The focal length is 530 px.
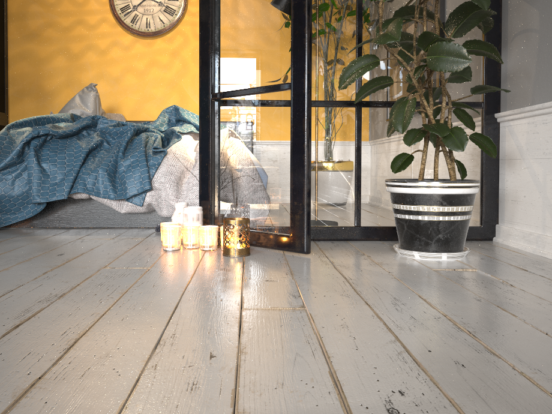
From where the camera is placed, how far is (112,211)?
2.92m

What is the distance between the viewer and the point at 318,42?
2.42m

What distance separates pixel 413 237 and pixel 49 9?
4375 millimetres

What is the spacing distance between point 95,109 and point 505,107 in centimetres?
300

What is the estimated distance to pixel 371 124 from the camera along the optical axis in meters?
2.46

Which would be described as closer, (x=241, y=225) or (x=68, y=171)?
(x=241, y=225)

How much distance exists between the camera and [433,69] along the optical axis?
1.83 meters

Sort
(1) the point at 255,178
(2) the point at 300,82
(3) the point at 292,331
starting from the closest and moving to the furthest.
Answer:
1. (3) the point at 292,331
2. (2) the point at 300,82
3. (1) the point at 255,178

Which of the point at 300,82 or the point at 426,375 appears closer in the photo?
the point at 426,375

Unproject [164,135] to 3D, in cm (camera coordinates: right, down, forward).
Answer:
(-67, -42, 314)

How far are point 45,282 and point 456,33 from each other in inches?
71.4

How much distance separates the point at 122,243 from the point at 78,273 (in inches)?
26.9

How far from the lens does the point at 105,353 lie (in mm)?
982

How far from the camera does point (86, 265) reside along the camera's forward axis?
1843 mm

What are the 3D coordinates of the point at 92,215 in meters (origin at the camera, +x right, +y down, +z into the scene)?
(-1.01, 0.04, 2.92)

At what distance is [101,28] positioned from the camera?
16.2 feet

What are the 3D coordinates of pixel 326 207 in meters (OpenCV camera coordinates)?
(0.24, 0.00, 2.48)

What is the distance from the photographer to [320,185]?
2468 millimetres

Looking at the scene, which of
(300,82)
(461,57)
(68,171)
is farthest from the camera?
(68,171)

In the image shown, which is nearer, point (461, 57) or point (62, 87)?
point (461, 57)

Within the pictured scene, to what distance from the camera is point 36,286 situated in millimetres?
1515

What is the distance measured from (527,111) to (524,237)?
1.72 feet

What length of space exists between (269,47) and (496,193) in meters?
1.27
